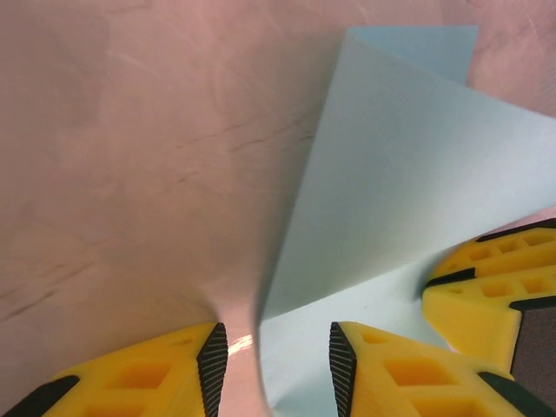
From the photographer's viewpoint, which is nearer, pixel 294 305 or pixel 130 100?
pixel 130 100

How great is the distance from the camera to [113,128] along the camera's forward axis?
0.06m

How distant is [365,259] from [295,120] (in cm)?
6.4

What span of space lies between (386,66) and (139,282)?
88 millimetres

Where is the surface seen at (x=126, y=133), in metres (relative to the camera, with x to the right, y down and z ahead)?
(-0.027, -0.014, 0.063)

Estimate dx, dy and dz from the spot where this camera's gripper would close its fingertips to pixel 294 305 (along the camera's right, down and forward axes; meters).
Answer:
(0.006, -0.005, 0.015)

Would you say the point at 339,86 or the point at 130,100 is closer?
the point at 130,100

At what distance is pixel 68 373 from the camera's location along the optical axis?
0.06 m

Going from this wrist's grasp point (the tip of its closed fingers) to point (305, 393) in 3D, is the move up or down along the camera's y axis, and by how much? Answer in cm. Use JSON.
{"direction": "down", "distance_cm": 3.3}

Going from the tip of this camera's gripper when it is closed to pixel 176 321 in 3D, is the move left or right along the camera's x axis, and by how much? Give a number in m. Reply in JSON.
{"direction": "left", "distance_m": 0.024}

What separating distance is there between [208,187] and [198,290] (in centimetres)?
2.6

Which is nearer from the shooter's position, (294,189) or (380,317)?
(294,189)

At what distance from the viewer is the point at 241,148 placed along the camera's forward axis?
0.257 ft

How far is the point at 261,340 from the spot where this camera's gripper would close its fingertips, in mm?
13

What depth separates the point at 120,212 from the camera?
0.07 meters

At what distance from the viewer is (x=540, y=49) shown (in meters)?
0.15

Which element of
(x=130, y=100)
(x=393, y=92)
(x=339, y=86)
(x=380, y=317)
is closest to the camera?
(x=130, y=100)

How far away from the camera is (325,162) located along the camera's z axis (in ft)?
0.32

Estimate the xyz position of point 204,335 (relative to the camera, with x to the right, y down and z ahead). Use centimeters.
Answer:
(-1.6, 2.9, 7.9)

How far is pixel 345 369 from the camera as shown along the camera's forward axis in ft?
0.25

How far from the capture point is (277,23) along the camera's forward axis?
0.07m

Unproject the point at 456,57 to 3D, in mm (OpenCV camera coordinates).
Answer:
(62, -51, 114)

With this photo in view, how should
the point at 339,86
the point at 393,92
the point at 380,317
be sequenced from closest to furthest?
the point at 339,86 → the point at 393,92 → the point at 380,317

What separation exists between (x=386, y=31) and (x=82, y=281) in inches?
3.79

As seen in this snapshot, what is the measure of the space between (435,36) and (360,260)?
77mm

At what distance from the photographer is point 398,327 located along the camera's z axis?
0.15m

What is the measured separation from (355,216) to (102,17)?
9.1 cm
